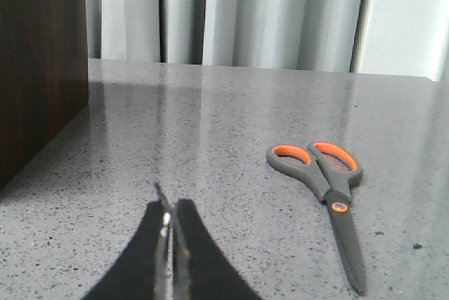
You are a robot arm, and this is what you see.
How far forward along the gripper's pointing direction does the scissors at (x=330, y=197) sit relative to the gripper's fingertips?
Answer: Roughly 182 millimeters.
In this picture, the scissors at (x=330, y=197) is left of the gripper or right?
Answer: Right, I think.
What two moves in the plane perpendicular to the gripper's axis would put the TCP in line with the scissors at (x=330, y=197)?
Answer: Shift 121 millimeters to the right and 103 millimeters down.
